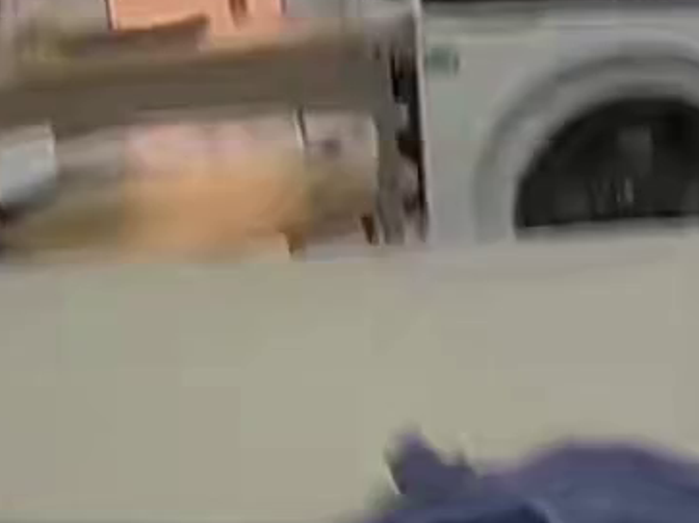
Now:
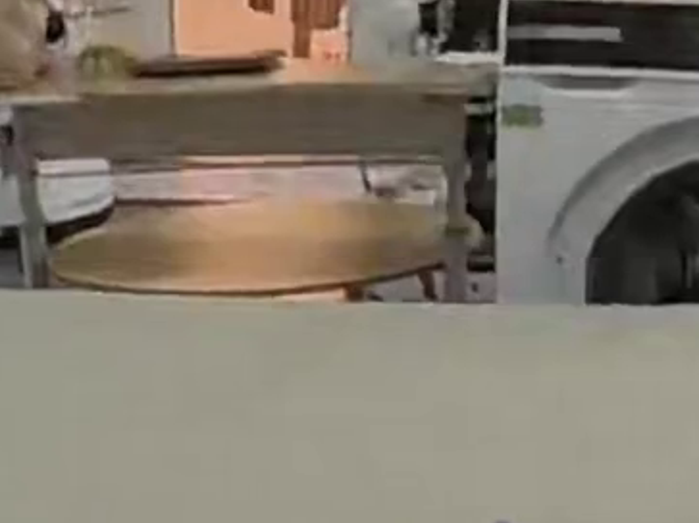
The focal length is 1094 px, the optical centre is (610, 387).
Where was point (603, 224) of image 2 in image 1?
[527, 162]
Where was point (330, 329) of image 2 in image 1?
[265, 278]
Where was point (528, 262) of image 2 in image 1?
[456, 203]
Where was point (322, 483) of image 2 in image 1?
[261, 415]
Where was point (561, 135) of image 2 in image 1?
[477, 79]
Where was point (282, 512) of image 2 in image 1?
[226, 443]
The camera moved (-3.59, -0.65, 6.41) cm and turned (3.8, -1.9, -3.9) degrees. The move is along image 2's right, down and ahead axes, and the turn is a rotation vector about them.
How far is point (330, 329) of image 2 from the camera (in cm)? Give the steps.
Same point in image 1: (265, 278)
Lens distortion: too large to triangulate
Depth ≈ 87.9 cm
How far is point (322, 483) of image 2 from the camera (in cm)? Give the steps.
Same point in image 1: (261, 415)
Lens distortion: too large to triangulate
Depth ≈ 58.5 cm
